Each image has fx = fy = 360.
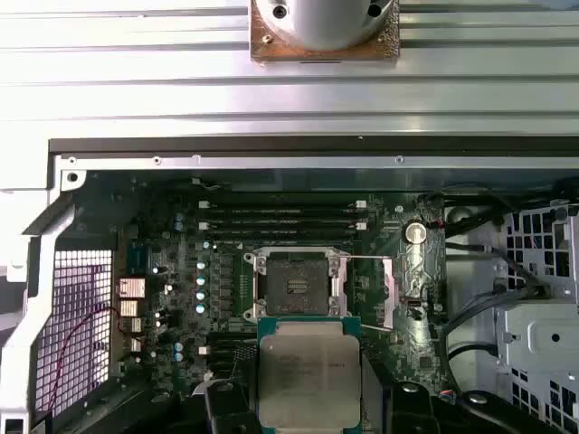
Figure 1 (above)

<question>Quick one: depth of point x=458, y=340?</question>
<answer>approx. 35.2 centimetres</answer>
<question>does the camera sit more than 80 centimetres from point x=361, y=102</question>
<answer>no</answer>
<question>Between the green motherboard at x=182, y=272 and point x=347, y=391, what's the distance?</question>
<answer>approx. 23.7 centimetres</answer>
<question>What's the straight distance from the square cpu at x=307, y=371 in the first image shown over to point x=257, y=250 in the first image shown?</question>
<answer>approx. 20.2 centimetres</answer>
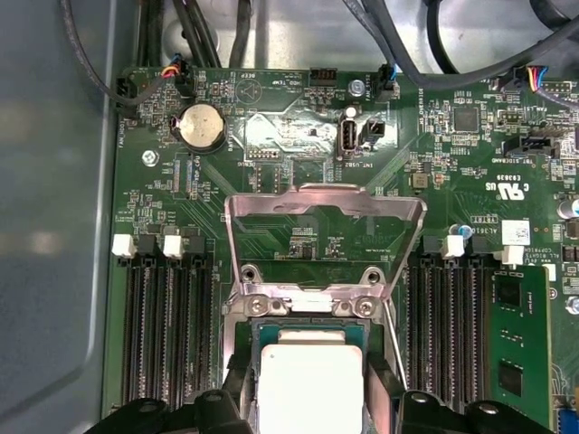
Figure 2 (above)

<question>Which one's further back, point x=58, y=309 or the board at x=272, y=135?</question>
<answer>the board at x=272, y=135</answer>
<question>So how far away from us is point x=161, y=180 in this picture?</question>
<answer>approx. 16.3 centimetres</answer>
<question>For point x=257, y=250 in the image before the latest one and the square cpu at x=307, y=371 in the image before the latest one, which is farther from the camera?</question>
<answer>point x=257, y=250 in the image before the latest one</answer>
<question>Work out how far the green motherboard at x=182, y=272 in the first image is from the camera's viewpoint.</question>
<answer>approx. 34.9 centimetres</answer>
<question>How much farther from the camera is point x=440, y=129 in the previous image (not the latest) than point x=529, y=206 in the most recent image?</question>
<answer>20.7 centimetres</answer>
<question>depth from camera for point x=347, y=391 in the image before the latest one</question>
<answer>approx. 14.9 centimetres</answer>
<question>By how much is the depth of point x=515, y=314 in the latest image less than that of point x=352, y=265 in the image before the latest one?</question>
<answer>20.5 centimetres</answer>
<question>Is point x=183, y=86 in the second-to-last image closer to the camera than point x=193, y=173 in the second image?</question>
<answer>no</answer>
